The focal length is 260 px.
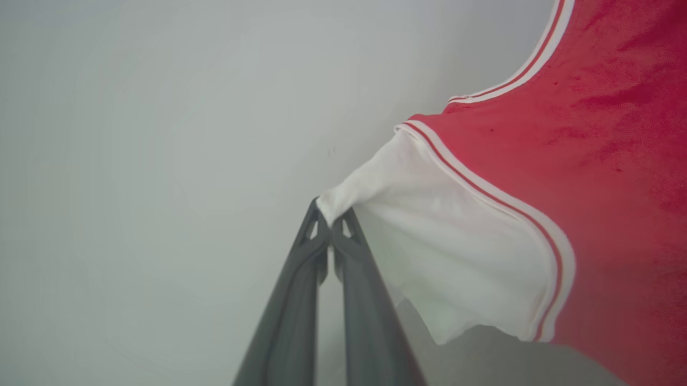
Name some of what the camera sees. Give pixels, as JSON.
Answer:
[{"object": "plain pale wall", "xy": [161, 133]}, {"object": "white sleeve", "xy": [445, 257]}]

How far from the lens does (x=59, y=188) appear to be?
0.309 m
